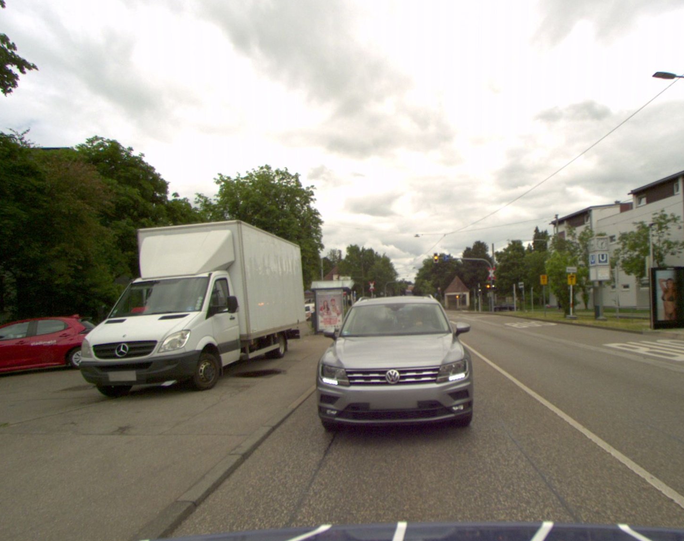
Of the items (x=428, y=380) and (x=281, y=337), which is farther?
(x=281, y=337)

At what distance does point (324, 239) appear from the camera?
176 ft

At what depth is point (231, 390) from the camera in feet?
28.7

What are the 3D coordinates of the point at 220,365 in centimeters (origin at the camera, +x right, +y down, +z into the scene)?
(-229, 187, 873)

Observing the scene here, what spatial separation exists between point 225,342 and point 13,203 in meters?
11.2

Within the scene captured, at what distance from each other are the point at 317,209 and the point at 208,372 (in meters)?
44.5

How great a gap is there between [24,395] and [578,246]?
151 ft

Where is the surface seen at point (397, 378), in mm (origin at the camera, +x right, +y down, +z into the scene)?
(602, 1126, 4388)

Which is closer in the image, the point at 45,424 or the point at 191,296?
the point at 45,424

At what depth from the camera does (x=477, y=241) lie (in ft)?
250

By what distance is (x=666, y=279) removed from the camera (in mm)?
14450

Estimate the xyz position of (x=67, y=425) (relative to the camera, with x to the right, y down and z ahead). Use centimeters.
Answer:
(-385, 224, 663)

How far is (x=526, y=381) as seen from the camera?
7.89 metres

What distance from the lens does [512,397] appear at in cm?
670

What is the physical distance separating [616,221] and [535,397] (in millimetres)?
42001

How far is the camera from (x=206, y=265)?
9235 millimetres

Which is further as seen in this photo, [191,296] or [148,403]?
[191,296]

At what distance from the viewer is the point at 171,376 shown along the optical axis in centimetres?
736

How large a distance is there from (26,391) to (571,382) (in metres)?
11.6

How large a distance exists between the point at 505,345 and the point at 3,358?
47.0 ft

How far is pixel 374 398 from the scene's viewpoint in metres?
4.35

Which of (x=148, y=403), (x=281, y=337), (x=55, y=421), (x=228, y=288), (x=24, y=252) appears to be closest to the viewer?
(x=55, y=421)

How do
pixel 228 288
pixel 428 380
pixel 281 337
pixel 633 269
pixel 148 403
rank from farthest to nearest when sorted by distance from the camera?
pixel 633 269 > pixel 281 337 > pixel 228 288 > pixel 148 403 > pixel 428 380
